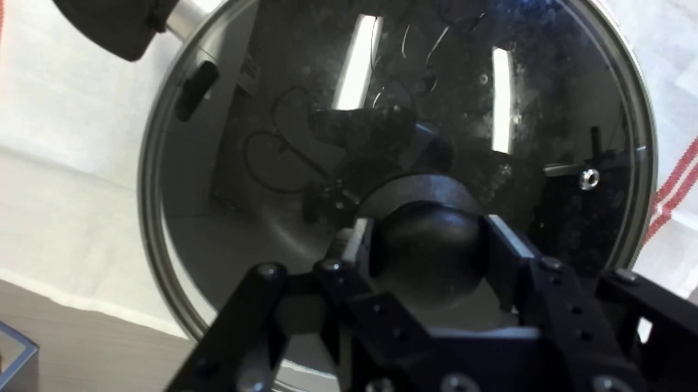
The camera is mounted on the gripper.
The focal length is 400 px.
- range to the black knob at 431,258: 15.1 cm.
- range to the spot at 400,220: 15.2 cm.
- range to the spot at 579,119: 19.2 cm.
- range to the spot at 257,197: 19.9 cm.
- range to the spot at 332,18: 17.6 cm.
